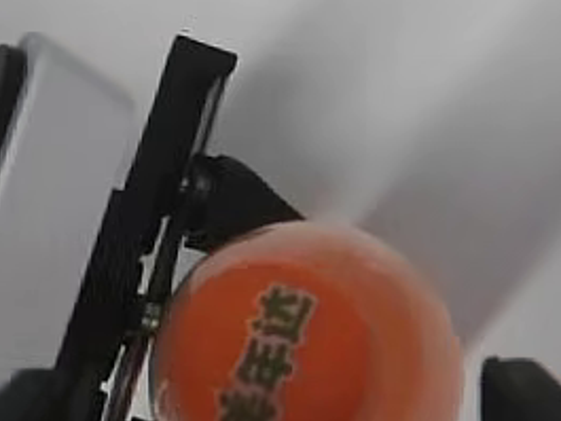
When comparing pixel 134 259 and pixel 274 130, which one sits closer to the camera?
pixel 134 259

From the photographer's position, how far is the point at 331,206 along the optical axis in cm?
38.0

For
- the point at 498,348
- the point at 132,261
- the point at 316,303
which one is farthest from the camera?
the point at 498,348

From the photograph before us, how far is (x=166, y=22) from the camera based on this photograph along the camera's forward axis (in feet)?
1.31

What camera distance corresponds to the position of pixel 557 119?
1.222ft

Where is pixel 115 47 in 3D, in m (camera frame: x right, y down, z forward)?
(-0.064, -0.063, 0.402)

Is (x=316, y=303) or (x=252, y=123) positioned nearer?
(x=316, y=303)

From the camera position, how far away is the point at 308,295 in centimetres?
14.7

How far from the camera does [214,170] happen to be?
0.29 meters

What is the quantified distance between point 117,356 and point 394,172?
0.462ft

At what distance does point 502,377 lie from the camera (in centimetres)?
11.2

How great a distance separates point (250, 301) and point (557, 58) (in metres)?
0.26

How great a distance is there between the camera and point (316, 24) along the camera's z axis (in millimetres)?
392

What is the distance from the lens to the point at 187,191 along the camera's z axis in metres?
0.29

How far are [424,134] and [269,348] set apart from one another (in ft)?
0.80

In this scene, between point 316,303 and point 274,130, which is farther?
point 274,130

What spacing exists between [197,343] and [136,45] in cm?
26.7

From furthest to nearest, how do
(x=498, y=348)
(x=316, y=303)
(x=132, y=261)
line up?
(x=498, y=348), (x=132, y=261), (x=316, y=303)

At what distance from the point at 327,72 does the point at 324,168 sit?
36 millimetres

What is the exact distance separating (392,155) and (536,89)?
57 mm

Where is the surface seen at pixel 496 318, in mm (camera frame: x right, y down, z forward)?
(76, 38, 365)

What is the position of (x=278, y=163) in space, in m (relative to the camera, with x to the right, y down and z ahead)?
(-0.001, -0.017, 0.385)

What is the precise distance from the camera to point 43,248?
0.20m
